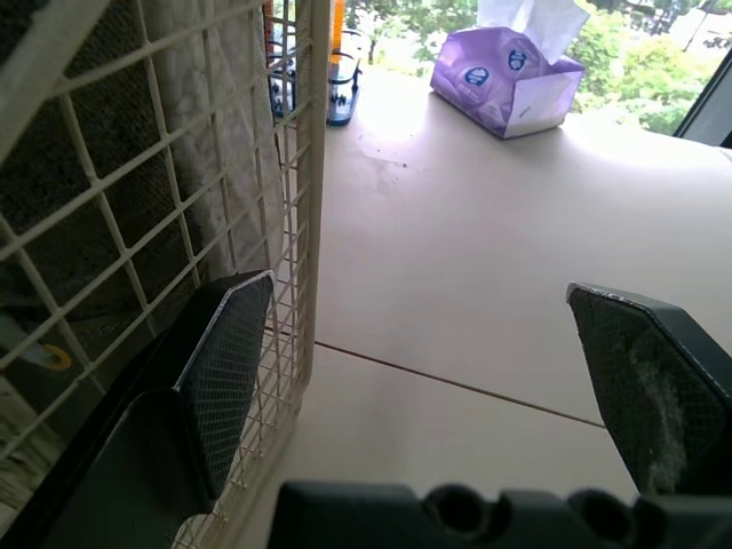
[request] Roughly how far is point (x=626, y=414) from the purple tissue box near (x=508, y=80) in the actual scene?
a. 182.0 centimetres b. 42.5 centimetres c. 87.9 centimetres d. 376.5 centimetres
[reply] b
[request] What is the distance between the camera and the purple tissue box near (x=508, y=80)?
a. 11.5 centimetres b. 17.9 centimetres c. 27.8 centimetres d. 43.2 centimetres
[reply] d
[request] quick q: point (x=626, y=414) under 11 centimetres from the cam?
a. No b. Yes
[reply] b
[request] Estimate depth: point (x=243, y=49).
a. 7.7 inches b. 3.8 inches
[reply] b
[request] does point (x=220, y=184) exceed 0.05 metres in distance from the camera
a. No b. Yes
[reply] b
